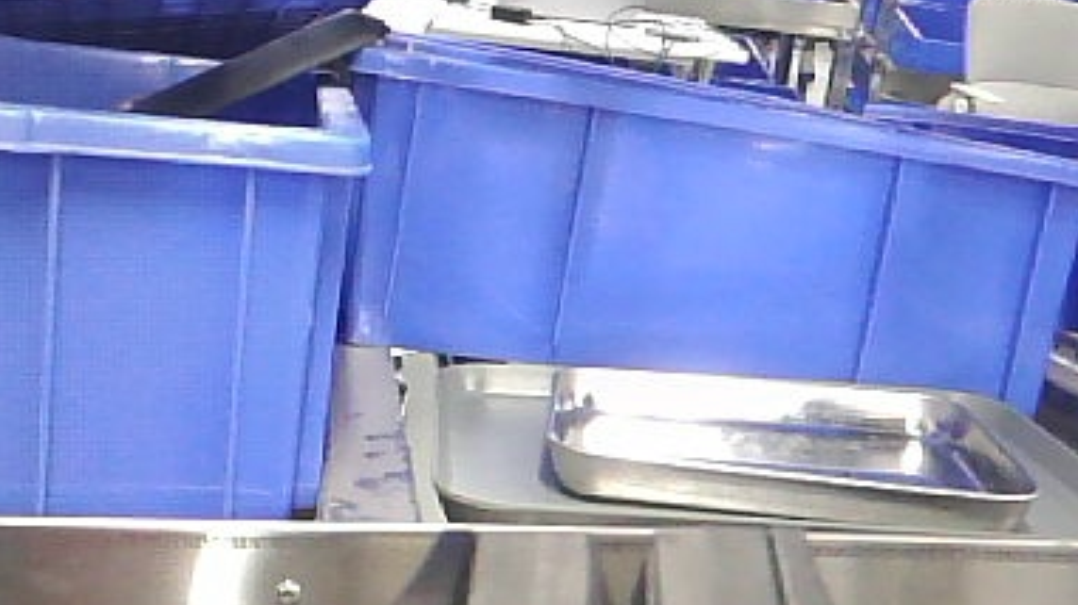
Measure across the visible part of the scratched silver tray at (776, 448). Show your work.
Real size ≈ 23.8 cm
Opposite edges: (550, 433), (1021, 466)
Size in pixels = √((1021 - 550)² + (466 - 433)²) = 472 px
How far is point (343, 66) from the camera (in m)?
0.798
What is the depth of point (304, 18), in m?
1.044
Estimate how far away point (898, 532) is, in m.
0.603
